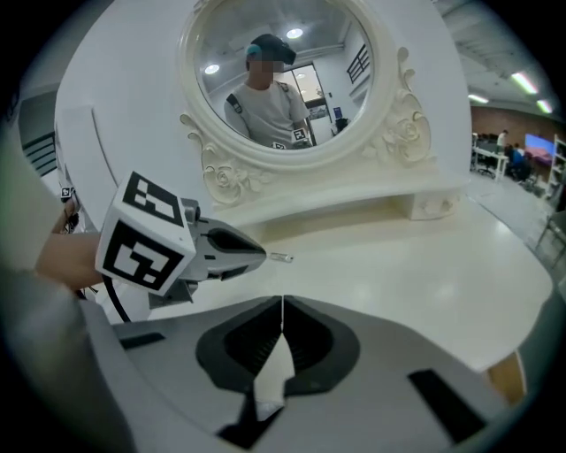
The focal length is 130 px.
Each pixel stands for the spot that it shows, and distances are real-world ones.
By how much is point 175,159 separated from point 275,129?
1.148 ft

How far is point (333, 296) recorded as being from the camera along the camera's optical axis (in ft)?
0.612

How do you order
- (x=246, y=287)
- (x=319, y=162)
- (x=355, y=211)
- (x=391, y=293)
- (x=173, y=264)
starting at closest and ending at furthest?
(x=173, y=264) → (x=391, y=293) → (x=246, y=287) → (x=319, y=162) → (x=355, y=211)

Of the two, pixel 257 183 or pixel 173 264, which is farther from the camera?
pixel 257 183

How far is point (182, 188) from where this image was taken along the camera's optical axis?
1.347 ft

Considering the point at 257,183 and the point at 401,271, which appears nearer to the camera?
the point at 401,271

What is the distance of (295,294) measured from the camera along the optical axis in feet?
0.698

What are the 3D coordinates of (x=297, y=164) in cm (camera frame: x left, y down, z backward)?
(-3.4, -16.1, -31.2)

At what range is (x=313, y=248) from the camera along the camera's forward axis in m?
0.290

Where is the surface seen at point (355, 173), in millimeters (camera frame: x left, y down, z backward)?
(-185, -142, -305)

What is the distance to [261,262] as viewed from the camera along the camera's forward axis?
0.189m

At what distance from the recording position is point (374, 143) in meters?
0.255

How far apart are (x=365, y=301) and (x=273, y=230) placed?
0.981 feet

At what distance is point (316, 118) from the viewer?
27.5cm

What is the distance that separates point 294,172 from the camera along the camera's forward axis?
32.9 cm

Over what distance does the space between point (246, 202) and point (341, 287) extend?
34.0 centimetres

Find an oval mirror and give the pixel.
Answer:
(283,79)

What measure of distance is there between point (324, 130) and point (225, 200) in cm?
34.8
